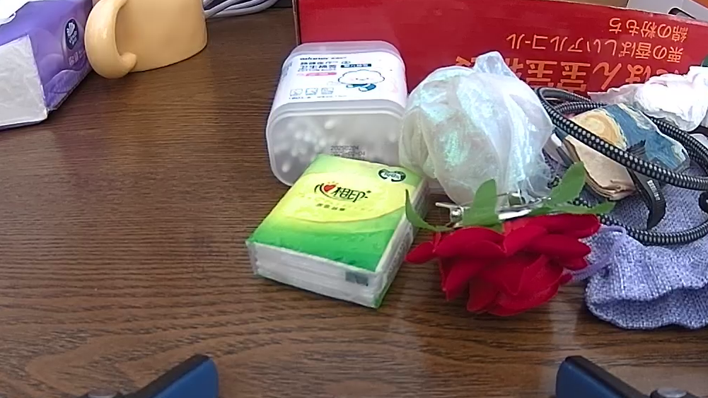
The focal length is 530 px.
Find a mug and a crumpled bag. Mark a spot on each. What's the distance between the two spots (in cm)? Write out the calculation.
Mug: pixel (154, 17), depth ≈ 36.0 cm
Crumpled bag: pixel (476, 130), depth ≈ 19.0 cm
Difference in the image plane ≈ 25.3 cm
Depth difference = 36.0 - 19.0 = 17.0 cm
Distance = sqrt(difference in the image plane^2 + depth difference^2) = sqrt(25.3^2 + 17.0^2) = 30.5 cm
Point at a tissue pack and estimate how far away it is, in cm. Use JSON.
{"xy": [338, 227], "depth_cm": 18.6}
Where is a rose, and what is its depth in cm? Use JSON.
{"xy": [506, 264], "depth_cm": 15.5}
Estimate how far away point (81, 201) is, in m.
0.235
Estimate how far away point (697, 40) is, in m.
0.285
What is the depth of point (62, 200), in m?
0.237
